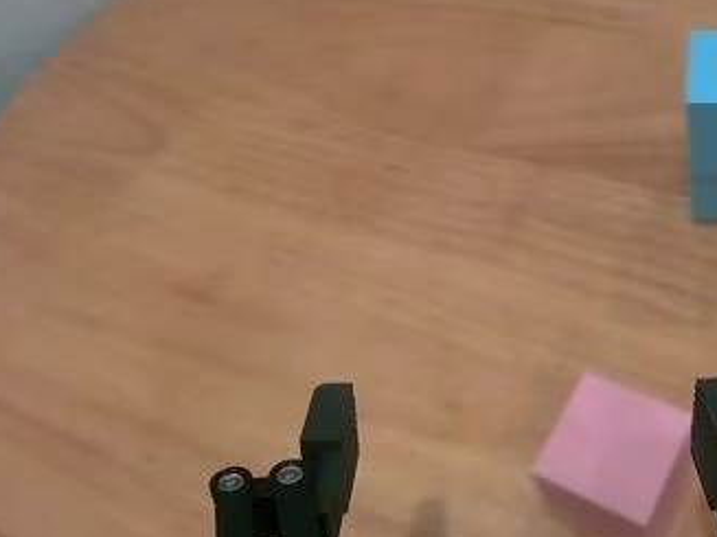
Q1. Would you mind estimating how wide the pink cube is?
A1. 3.4 centimetres.

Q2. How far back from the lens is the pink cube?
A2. 20.5 centimetres.

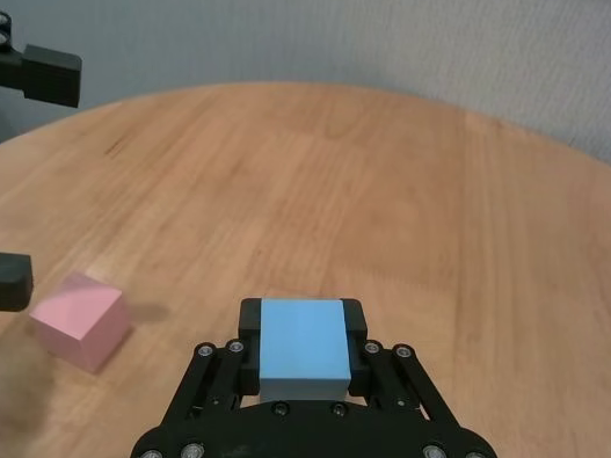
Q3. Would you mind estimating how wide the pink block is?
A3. 4.0 centimetres.

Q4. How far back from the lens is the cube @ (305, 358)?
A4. 13.9 centimetres.

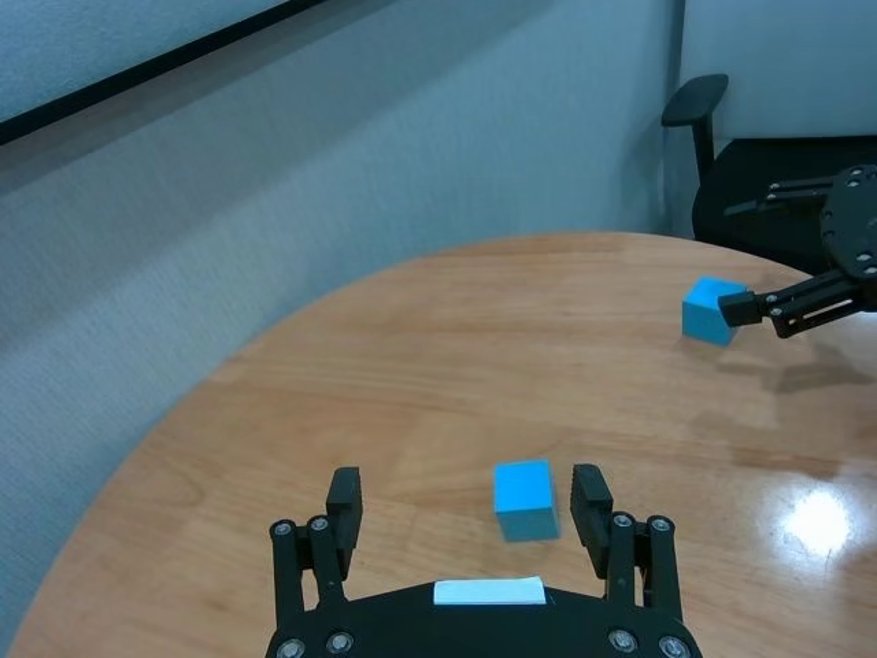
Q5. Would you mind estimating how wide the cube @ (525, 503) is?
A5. 3.1 centimetres.

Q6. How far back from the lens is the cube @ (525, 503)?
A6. 27.6 centimetres.

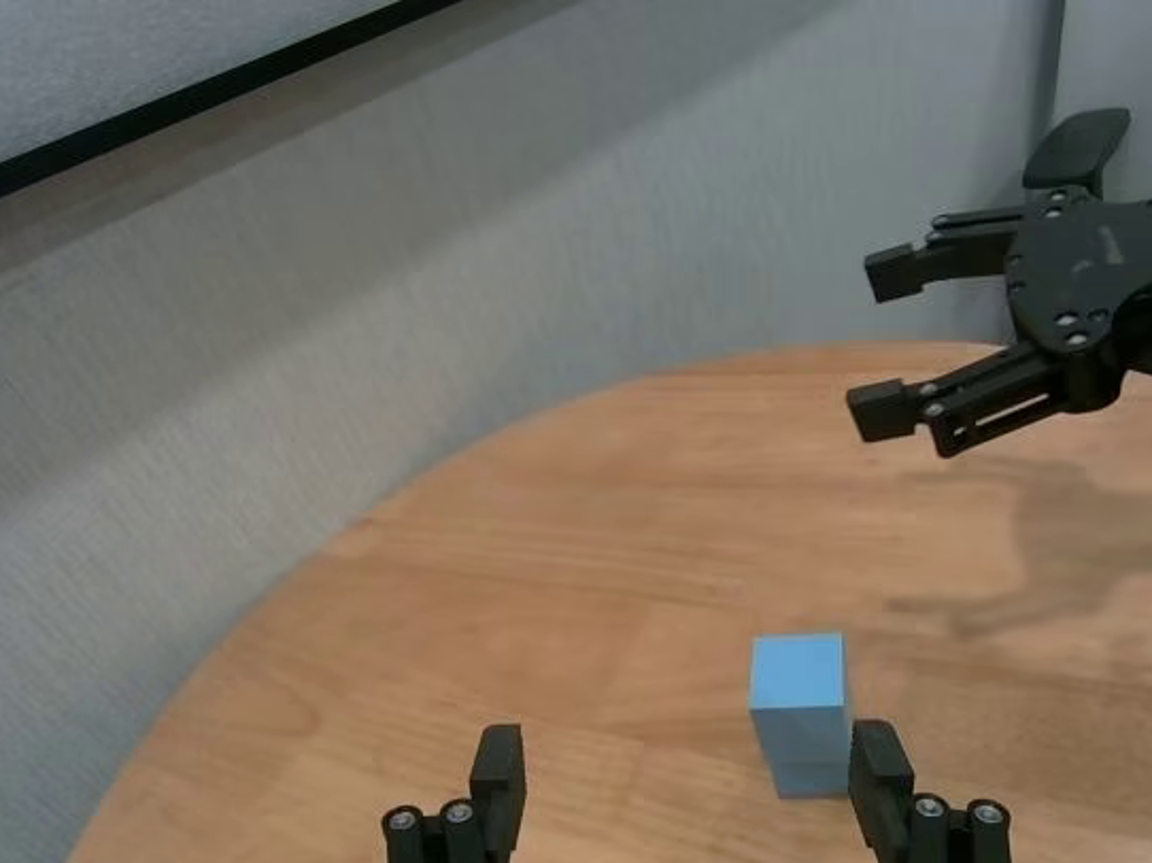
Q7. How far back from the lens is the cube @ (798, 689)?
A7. 26.5 centimetres.

